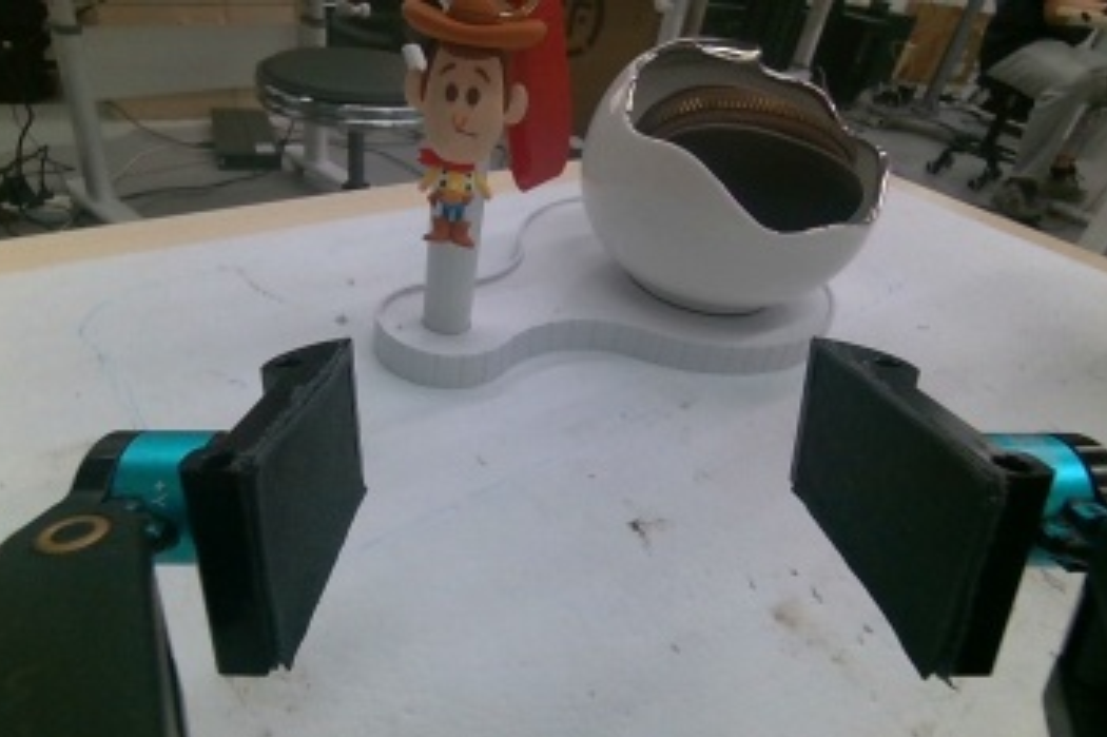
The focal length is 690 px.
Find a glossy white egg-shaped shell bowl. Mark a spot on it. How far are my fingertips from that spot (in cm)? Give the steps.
Where the fingertips would meet: at (577, 425), depth: about 11.4 cm
Glossy white egg-shaped shell bowl: at (722, 260), depth: about 28.2 cm
Ahead = object depth - fingertip depth = 28.2 - 11.4 = 16.8 cm
Right of the fingertips: about 7.4 cm
Down from the fingertips: about -5.6 cm
Straight-line distance = sqrt(ahead^2 + right^2 + down^2) = sqrt(16.8^2 + 7.4^2 + (-5.6)^2) = 19.2 cm
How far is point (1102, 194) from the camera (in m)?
2.367
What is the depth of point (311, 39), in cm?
172.7
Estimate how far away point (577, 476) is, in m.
0.241
